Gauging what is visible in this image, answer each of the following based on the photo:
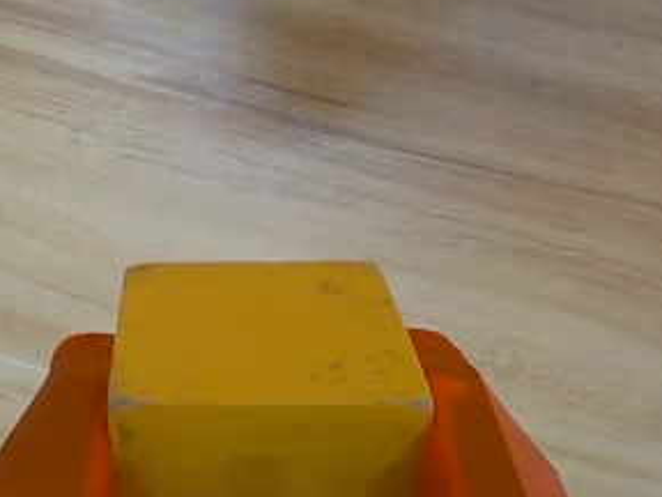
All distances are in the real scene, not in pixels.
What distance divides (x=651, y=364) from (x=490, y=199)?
2.71 inches

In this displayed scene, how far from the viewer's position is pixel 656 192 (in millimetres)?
236

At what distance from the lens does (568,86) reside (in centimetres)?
22.4

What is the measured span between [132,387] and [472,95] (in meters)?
0.14

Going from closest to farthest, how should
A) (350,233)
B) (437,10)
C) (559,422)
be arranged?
(437,10)
(350,233)
(559,422)

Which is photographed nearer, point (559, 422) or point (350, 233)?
point (350, 233)

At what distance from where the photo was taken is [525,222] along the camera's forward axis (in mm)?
240

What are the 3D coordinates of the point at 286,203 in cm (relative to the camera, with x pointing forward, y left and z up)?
(23.8, 1.2, 1.1)

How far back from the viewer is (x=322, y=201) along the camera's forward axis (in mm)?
238

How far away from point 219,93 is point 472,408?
12.7 centimetres

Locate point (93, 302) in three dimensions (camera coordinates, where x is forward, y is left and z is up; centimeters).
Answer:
(25.3, 6.8, -1.5)

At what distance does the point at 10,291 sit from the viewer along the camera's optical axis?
25.2cm

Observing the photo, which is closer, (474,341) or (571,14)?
(571,14)

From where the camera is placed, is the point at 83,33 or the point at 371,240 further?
the point at 371,240

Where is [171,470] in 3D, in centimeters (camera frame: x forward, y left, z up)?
(12.0, 2.2, -3.0)

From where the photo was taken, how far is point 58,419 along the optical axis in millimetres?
116

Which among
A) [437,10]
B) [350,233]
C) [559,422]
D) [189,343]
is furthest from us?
[559,422]

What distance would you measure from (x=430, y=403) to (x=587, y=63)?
0.13 m

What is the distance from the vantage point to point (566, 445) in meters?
0.27

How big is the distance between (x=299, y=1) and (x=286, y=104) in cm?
2.5

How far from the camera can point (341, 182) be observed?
0.23 meters

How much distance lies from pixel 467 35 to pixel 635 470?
14.1cm

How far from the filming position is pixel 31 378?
265 millimetres
